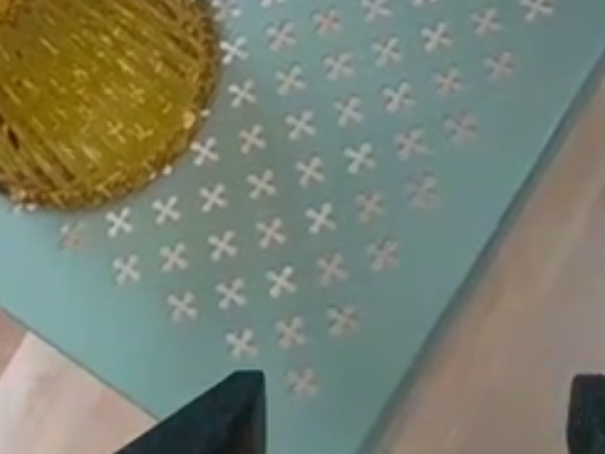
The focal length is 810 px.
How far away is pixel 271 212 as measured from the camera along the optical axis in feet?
0.590

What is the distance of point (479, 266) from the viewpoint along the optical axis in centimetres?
17.0

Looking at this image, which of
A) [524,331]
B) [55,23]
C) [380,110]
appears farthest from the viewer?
[524,331]

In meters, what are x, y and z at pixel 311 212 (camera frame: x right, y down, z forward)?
(0.002, -0.003, 0.178)

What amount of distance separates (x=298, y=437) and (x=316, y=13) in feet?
0.317

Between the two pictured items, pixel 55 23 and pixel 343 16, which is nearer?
pixel 55 23

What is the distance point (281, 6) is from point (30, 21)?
2.36 inches

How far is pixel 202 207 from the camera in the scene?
0.604ft

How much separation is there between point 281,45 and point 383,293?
6.4cm

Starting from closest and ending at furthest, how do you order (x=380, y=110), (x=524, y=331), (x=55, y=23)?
(x=55, y=23) → (x=380, y=110) → (x=524, y=331)

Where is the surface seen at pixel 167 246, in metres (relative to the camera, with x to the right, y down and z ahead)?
(-0.030, 0.005, 0.183)

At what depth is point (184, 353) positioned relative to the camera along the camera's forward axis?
176 millimetres

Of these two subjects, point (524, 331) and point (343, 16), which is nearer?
point (343, 16)

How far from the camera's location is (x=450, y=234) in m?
0.169

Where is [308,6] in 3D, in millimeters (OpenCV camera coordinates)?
(2, -51, 191)

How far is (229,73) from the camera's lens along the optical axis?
191 millimetres

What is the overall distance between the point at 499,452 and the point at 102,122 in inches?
7.88

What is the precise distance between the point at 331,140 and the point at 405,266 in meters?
0.034

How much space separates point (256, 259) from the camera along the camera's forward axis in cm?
17.8

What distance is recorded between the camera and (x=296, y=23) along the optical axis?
19.1 centimetres

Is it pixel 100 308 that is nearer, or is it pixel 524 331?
pixel 100 308

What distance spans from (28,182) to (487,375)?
7.49 inches

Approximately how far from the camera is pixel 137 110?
0.177 meters
